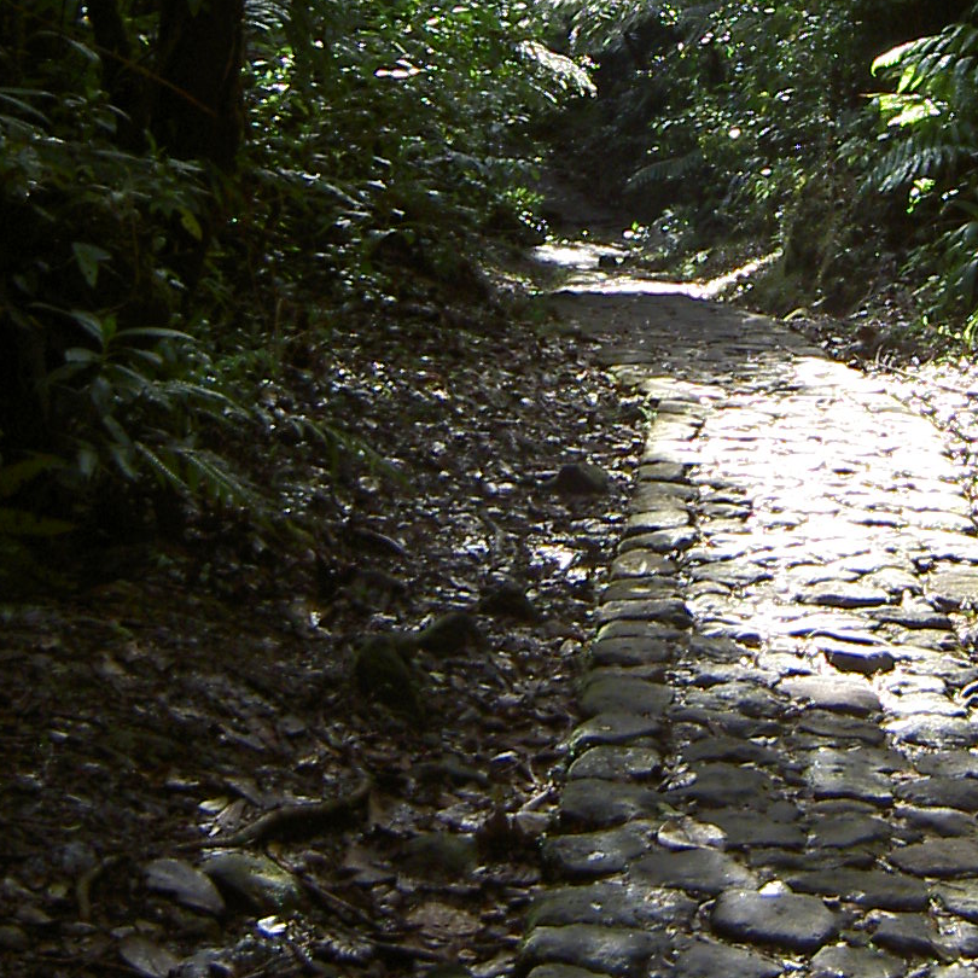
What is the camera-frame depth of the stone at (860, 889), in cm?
445.8
